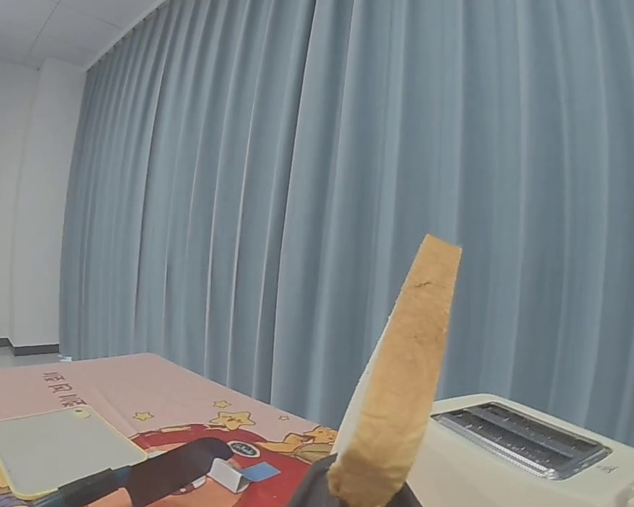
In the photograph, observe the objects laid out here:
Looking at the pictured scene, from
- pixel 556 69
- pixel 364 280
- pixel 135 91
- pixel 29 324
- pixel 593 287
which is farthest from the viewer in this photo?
pixel 29 324

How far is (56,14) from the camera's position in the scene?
239.1 centimetres

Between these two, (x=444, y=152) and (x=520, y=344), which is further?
(x=444, y=152)

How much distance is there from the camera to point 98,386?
714 millimetres

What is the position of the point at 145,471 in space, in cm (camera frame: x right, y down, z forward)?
(-19.8, 24.2, 36.8)

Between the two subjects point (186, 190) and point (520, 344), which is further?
point (186, 190)

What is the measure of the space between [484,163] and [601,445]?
831 millimetres

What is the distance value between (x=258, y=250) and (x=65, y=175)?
2946 mm

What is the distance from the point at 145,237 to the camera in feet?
6.813

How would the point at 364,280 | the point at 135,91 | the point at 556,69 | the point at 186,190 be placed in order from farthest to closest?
1. the point at 135,91
2. the point at 186,190
3. the point at 364,280
4. the point at 556,69

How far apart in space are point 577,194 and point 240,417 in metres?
0.897

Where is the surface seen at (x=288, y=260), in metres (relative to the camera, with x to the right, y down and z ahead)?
(-0.099, 0.024, 1.313)

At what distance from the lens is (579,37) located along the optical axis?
2.459 feet

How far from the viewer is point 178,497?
1.294 ft

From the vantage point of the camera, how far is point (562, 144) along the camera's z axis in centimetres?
81.2

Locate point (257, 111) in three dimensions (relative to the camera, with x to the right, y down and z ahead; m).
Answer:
(-0.250, -0.583, 1.500)

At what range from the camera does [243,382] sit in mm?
1463

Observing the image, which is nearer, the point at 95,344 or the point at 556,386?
the point at 556,386

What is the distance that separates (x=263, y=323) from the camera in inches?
54.19

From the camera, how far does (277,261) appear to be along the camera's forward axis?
1368 mm

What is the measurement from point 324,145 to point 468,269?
2.207 ft

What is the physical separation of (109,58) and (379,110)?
298.8 centimetres

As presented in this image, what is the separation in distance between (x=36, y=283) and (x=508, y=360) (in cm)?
384.3
